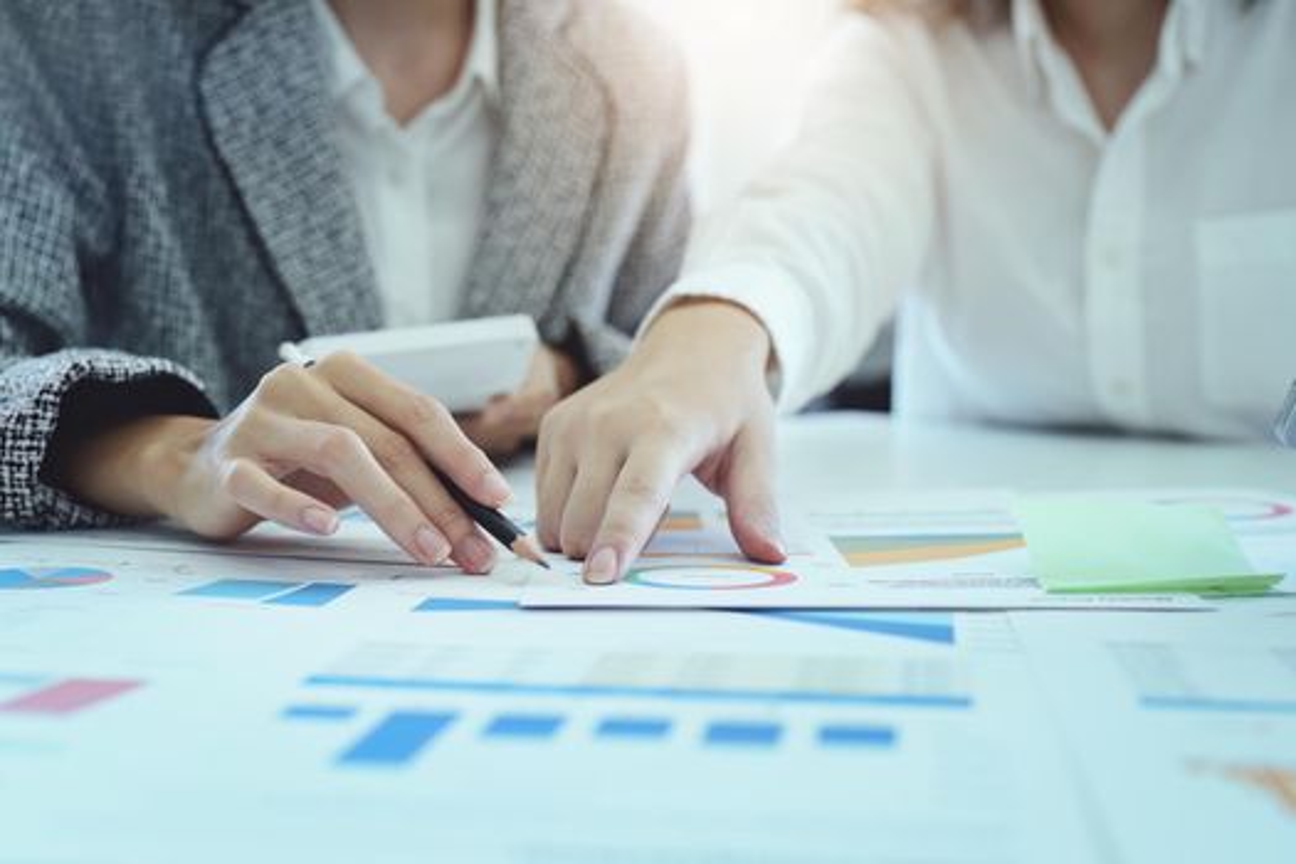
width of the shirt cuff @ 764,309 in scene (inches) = 3.4
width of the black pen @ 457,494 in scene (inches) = 0.2
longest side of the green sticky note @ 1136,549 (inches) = 4.1
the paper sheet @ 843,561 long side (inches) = 10.6
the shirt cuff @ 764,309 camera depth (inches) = 40.5
